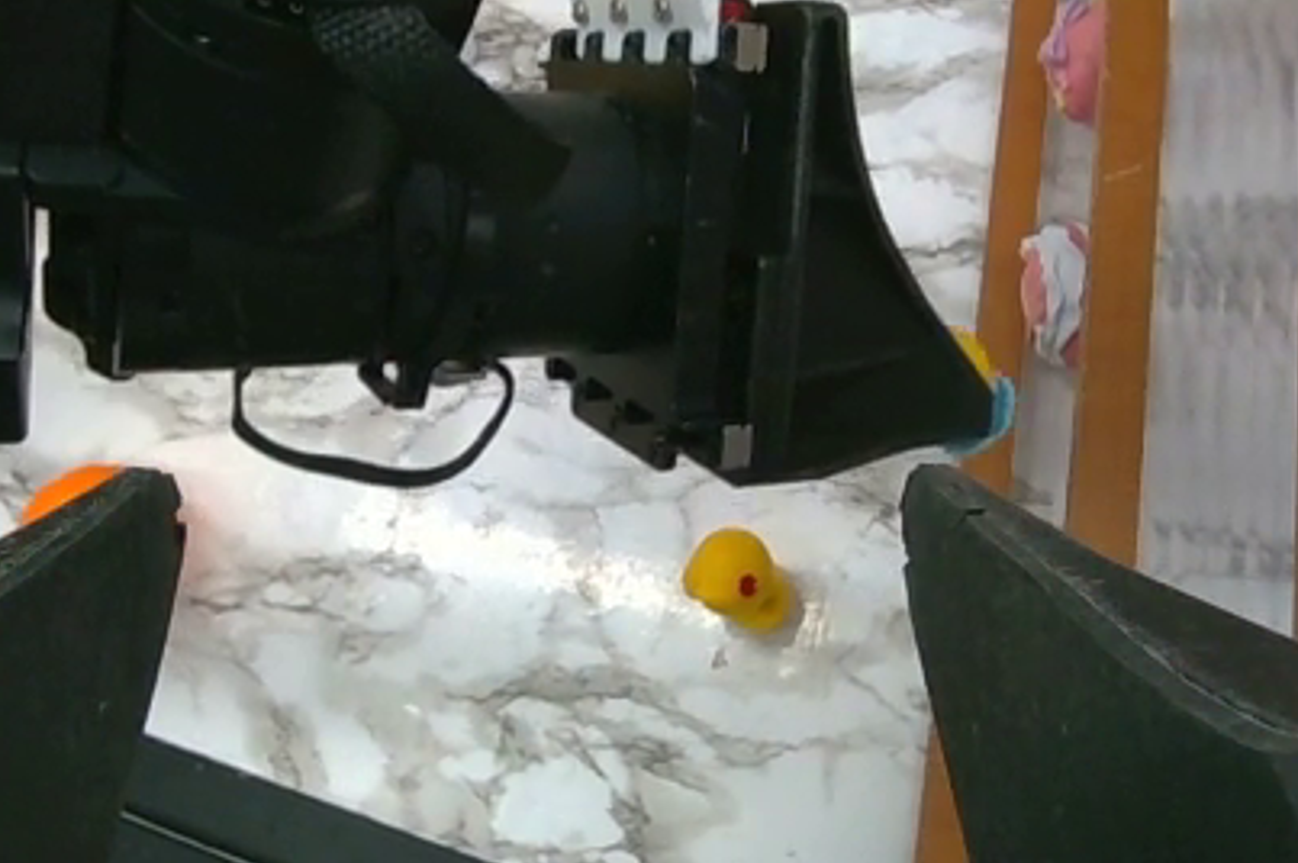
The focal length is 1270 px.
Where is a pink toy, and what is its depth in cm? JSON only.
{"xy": [1074, 53], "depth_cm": 52.7}
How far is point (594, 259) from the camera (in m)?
0.25
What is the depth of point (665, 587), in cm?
56.5
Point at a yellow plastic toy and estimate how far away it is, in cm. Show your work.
Location: (739, 581)
Endpoints: (725, 617), (763, 543)
Span in the image = sqrt((763 - 725)^2 + (617 - 543)^2) = 83 px
Actual span ≈ 3.4 cm
Distance from the camera = focal length * actual span / span in the image = 1270 * 3.4 / 83 = 52.0 cm
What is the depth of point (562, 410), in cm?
61.7
